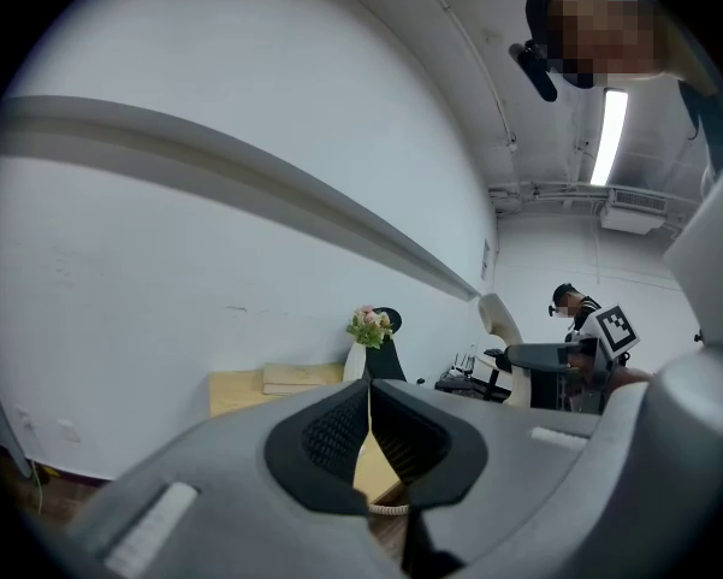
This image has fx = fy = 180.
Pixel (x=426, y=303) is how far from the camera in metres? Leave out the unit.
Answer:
1.55
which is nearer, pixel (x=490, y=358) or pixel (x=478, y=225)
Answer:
pixel (x=490, y=358)
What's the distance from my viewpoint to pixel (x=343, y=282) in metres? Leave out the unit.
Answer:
0.93
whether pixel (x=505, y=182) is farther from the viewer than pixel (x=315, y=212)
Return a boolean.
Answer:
True
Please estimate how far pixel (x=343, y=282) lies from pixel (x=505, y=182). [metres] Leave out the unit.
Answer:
3.09
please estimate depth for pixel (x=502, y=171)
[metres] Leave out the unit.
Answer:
1.94
